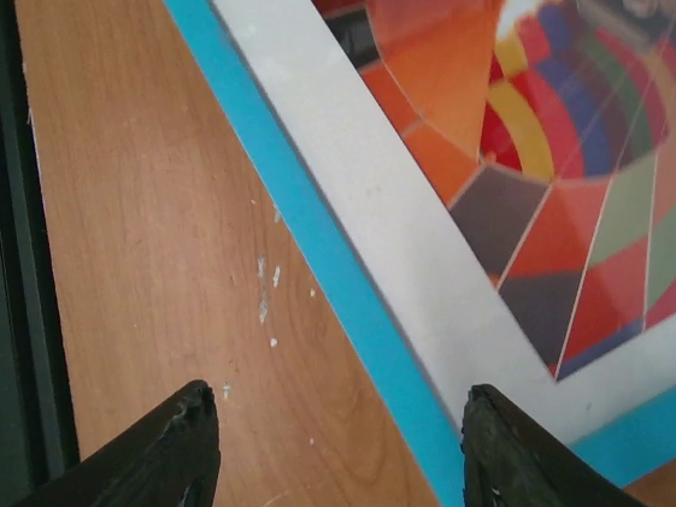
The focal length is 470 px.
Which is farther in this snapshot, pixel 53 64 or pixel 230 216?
pixel 53 64

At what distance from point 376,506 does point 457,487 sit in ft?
0.130

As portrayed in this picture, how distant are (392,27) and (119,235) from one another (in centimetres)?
17.8

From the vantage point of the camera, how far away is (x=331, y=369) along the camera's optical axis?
0.221 meters

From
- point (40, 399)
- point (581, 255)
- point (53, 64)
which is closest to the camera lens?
point (581, 255)

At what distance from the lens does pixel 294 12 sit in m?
0.246

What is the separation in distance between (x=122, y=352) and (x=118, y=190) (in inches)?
3.31

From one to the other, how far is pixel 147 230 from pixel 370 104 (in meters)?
0.131

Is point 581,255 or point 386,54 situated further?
point 386,54

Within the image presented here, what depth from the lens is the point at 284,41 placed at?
0.800ft

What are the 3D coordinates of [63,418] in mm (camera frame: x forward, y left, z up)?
(232, 136, -82)

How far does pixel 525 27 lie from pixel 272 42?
129 millimetres

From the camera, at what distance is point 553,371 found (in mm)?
206

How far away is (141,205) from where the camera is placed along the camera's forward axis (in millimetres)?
245

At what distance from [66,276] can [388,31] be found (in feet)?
0.688

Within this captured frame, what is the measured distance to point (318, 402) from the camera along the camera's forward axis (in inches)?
8.65

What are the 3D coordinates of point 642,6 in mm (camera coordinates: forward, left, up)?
(230, -152, 123)

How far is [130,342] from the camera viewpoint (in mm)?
234

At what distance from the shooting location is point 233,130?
246mm

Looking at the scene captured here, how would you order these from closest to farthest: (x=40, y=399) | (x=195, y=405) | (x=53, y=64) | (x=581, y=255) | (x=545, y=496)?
(x=545, y=496)
(x=195, y=405)
(x=581, y=255)
(x=40, y=399)
(x=53, y=64)

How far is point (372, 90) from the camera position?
233mm

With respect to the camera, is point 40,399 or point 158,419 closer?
point 158,419

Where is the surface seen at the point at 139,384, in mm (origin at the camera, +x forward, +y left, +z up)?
(230, 97, -64)
